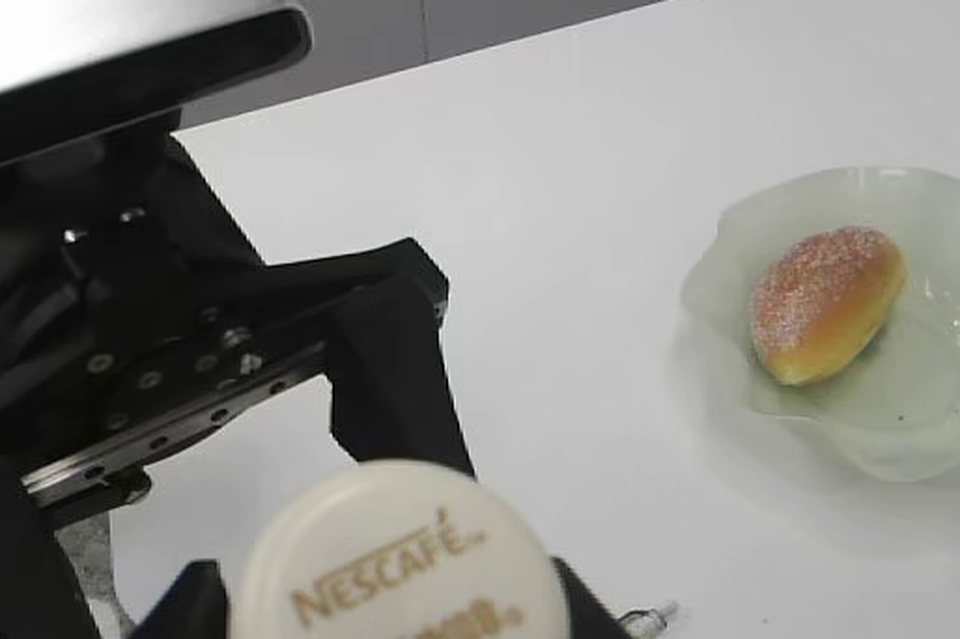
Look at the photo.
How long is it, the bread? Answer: approx. 4.2 inches
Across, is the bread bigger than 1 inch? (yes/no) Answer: yes
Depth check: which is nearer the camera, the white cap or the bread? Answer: the white cap
